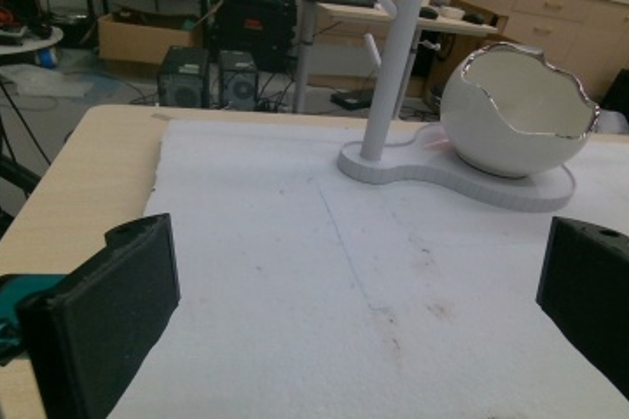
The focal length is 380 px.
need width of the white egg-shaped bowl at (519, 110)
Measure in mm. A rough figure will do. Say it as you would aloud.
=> one hundred twenty-seven millimetres
